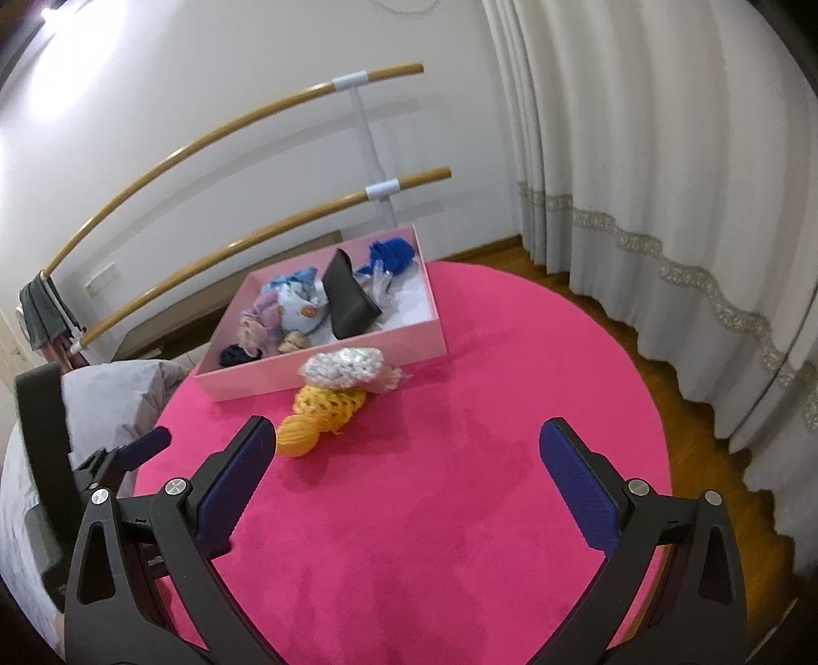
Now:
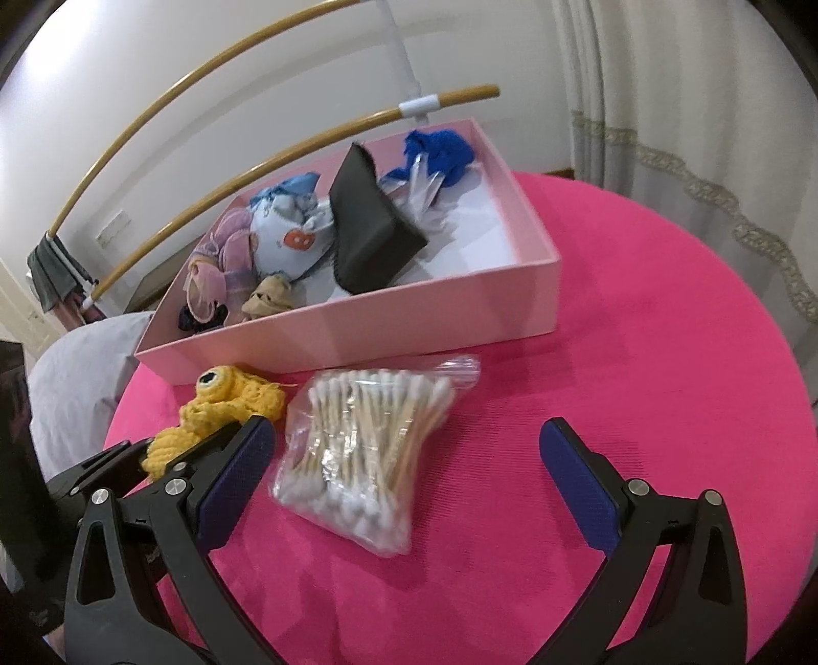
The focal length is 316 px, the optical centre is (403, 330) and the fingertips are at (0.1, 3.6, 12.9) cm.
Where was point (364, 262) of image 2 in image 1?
[348, 325]
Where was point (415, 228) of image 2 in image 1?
[375, 306]
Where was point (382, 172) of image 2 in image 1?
[356, 269]
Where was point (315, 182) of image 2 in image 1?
[315, 274]
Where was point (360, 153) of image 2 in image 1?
[342, 255]
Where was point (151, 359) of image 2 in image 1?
[208, 380]
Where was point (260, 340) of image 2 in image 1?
[284, 368]
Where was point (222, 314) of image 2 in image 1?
[258, 353]
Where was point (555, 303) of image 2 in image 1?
[443, 340]
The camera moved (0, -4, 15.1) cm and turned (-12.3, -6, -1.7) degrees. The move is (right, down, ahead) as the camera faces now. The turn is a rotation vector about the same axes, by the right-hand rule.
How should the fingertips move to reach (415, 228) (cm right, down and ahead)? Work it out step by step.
Match in image 1: (375, 306)
Lens distortion: small
Without the rotation = (375, 306) rotated by (12.3, 6, 1.7) degrees = (410, 235)
Parallax in y = 235 - 228 = 7 px, too small to triangulate
Depth by eye ≈ 16.2 cm
Right of the camera ≈ 0.6 cm
Down from the camera ≈ -5.4 cm
From the fingertips = (right, down, depth) - fingertips = (0.6, -5.4, 16.2) - (0.1, 3.6, 12.9) = (0.5, -9.0, 3.3) cm
Between the fingers? no
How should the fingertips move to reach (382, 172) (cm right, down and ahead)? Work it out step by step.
Match in image 1: (356, 269)
Lens distortion: too large to triangulate
Depth by eye ≈ 30.2 cm
Right of the camera ≈ -2.2 cm
Down from the camera ≈ -16.5 cm
From the fingertips = (right, down, depth) - fingertips = (-2.2, -16.5, 30.2) - (0.1, 3.6, 12.9) = (-2.3, -20.1, 17.3) cm
Between the fingers? no
